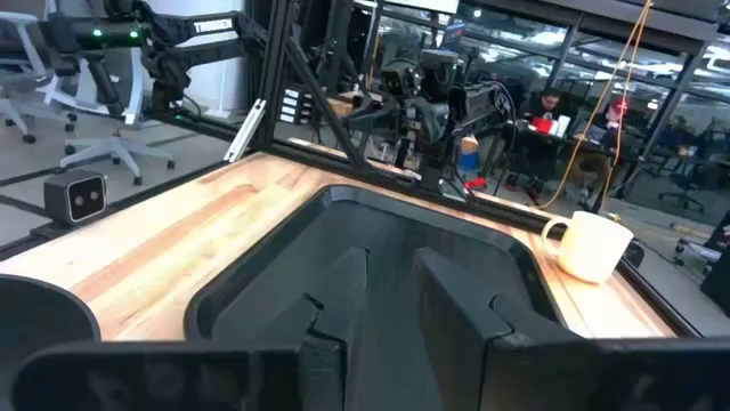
### closer one? point (347, 135) / point (58, 322)
point (58, 322)

### Can you tell me which is farther away, point (391, 169) or point (642, 316)?
point (391, 169)

### I'd like to know the distance between point (642, 316) and point (347, 135). Report lengths in cm. Say it as you would aloud.
fifty-nine centimetres

### Give me the range from the camera to point (553, 148). Report lengths in cm. Say it as you would aloud.
three hundred sixty-eight centimetres

### Which is nearer to us in this shot, point (602, 251) or point (584, 176)?
point (602, 251)

### Between point (58, 322) and point (584, 176), how far is it in cm? Say it as you would aloud.
four hundred nineteen centimetres

